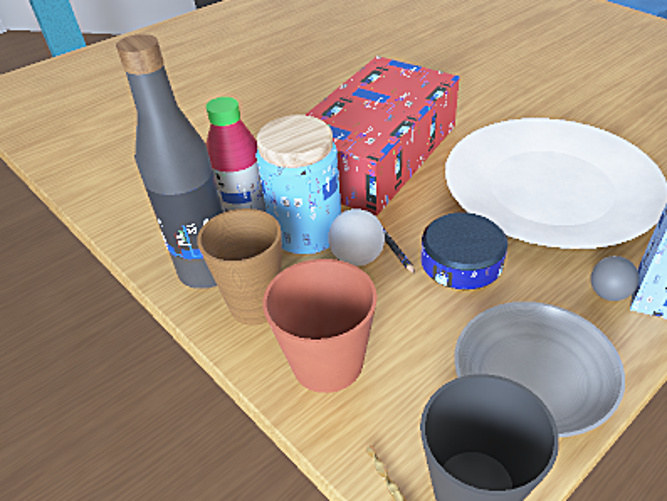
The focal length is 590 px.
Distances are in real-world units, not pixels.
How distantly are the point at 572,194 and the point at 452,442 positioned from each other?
0.368 metres

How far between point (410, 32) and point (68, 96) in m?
0.541

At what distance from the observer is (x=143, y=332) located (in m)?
1.731

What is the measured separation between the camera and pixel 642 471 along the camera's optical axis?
129.8cm

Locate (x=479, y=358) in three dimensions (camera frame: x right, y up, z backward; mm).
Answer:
(128, -94, -500)

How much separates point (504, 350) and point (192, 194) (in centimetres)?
30.6

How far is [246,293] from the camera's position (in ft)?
1.705

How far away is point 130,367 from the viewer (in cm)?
163.9

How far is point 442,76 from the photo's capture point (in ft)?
2.443

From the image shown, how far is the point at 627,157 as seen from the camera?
0.697m

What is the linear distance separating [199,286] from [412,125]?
0.291m

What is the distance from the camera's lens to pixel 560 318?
0.512m

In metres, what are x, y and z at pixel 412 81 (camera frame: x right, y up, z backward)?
(0.098, 0.206, -0.739)

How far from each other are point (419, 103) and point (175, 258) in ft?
1.085

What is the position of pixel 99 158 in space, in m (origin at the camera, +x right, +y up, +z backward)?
(-0.292, 0.113, -0.781)

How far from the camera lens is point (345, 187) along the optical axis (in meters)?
0.663

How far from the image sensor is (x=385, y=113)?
0.686m
